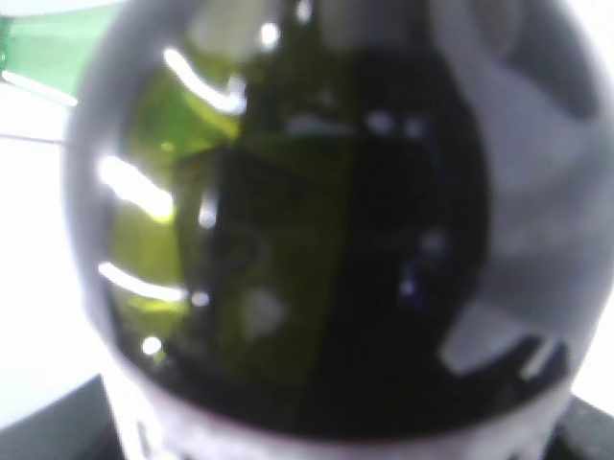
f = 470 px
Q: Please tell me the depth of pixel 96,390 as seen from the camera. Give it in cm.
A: The z-distance from the camera to pixel 96,390 is 8.1 cm.
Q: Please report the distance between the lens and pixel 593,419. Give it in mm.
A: From the lens, pixel 593,419 is about 70 mm away.
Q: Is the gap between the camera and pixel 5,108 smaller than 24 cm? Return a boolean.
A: false
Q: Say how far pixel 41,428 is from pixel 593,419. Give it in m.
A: Between pixel 41,428 and pixel 593,419, the distance is 0.080 m.
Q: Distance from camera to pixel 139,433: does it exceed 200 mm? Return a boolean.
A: false
